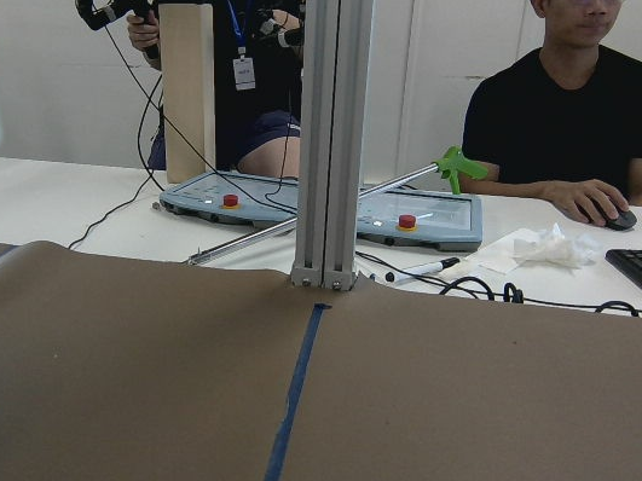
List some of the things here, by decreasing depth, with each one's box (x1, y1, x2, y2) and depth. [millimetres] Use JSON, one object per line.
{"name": "white ID badge", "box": [233, 57, 255, 91], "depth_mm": 1515}
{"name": "green grabber tool", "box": [186, 146, 487, 265], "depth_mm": 1132}
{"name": "crumpled white tissue", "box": [513, 224, 600, 268], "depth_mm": 897}
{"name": "white marker pen", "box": [384, 257, 459, 284], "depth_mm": 858}

